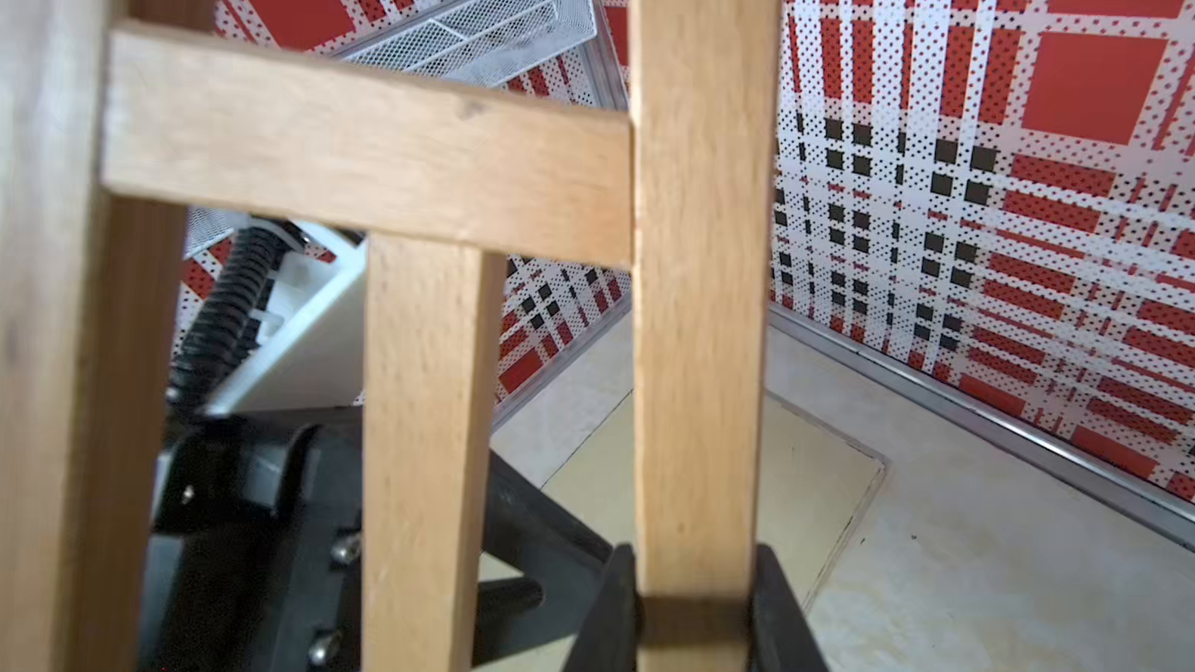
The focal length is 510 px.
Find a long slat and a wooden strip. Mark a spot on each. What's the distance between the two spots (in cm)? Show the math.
Long slat: pixel (434, 287), depth ≈ 7.4 cm
Wooden strip: pixel (242, 126), depth ≈ 6.5 cm
Gap across the image ≈ 2.8 cm
Depth gap = 7.4 - 6.5 = 0.9 cm
Straight-line distance = √(gap across the image² + depth gap²) = √(2.8² + 0.9²) = 2.9 cm
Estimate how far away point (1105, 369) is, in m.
0.478
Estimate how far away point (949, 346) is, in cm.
59.6
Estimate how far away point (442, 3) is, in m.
0.534
